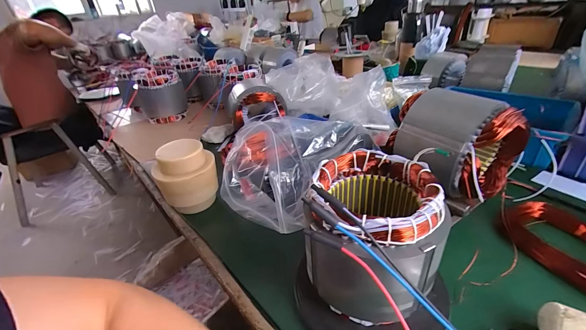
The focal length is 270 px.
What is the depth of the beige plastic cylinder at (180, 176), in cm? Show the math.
Edge pixels: (184, 138), (184, 214)
Real size ≈ 14.6 cm
Size in pixels = 214 - 138 = 76 px
Depth = focal length · real size / size in pixels = 270 · 14.6 / 76 = 51.9 cm
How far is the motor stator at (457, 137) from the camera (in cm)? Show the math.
Edge pixels: (401, 108), (511, 166)
Real size ≈ 20.2 cm
Size in pixels = √((511 - 401)² + (166 - 108)²) = 124 px
Depth = focal length · real size / size in pixels = 270 · 20.2 / 124 = 44.0 cm
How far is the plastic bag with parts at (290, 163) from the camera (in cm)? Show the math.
Edge pixels: (230, 148), (375, 148)
Real size ≈ 29.4 cm
Size in pixels = 375 - 230 = 145 px
Depth = focal length · real size / size in pixels = 270 · 29.4 / 145 = 54.7 cm
